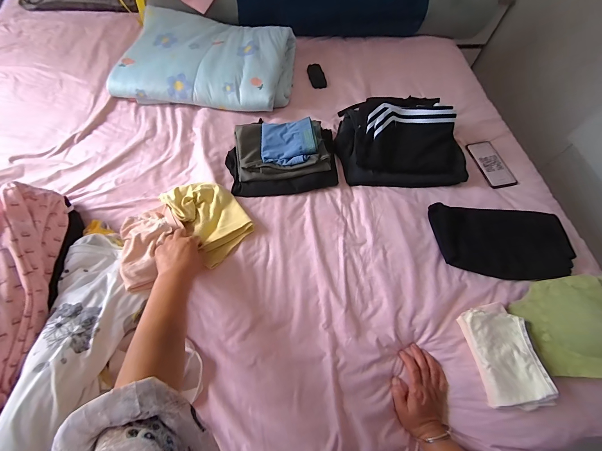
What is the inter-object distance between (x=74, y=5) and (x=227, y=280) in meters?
1.332

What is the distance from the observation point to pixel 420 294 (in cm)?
58.5

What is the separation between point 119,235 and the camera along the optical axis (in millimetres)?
590

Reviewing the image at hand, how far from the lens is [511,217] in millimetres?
645

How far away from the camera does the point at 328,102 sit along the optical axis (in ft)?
2.918

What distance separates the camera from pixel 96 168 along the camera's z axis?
2.284 ft

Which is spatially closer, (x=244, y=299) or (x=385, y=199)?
(x=244, y=299)

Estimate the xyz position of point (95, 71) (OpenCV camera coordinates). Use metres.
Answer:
(-0.694, -0.521, 0.906)

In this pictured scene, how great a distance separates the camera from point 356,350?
20.69 inches

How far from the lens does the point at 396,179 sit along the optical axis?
2.357ft

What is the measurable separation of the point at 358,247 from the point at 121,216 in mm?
575

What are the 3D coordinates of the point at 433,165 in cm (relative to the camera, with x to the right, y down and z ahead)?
(34.6, -15.8, 70.0)

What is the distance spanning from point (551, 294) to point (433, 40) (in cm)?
98.0

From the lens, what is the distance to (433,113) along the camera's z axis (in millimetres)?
674

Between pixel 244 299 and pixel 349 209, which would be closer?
pixel 244 299

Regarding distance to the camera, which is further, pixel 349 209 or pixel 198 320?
pixel 349 209

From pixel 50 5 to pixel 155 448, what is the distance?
1569mm

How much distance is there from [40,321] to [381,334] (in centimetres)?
60.8

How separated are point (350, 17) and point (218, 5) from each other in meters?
0.509

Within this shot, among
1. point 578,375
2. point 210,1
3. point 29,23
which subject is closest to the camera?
point 578,375

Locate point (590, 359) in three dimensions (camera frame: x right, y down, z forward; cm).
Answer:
(52.4, 24.2, 48.5)

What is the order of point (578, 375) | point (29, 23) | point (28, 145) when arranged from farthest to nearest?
point (29, 23)
point (28, 145)
point (578, 375)

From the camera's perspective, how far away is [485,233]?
0.615 metres
